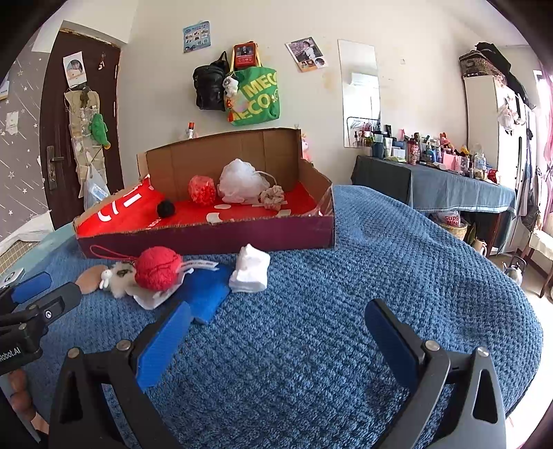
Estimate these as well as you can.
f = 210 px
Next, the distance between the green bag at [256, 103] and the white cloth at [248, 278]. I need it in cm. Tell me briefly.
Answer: roughly 124.2 centimetres
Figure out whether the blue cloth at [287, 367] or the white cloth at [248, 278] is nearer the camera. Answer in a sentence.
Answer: Pretty sure it's the blue cloth.
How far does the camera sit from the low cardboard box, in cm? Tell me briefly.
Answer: About 41.6 centimetres from the camera.
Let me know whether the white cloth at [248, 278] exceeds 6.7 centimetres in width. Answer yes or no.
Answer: No.
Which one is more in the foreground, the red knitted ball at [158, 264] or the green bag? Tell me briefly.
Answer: Looks like the red knitted ball.
